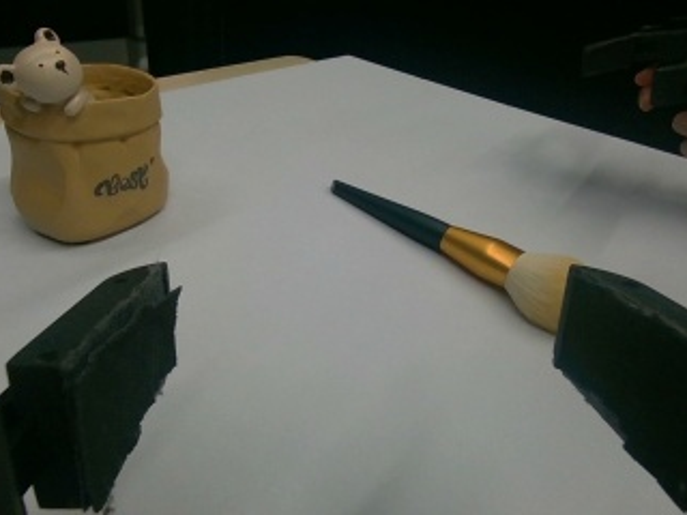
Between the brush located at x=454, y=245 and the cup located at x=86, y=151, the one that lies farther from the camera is the brush.
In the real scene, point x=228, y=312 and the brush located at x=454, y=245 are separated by 13.8 centimeters, point to point.
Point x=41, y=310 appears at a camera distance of 20.6 centimeters.
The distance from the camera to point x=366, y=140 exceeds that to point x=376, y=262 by 15.4 centimeters.
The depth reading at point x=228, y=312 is 22.5 centimeters.
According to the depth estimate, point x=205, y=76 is 57.1 centimeters from the camera.
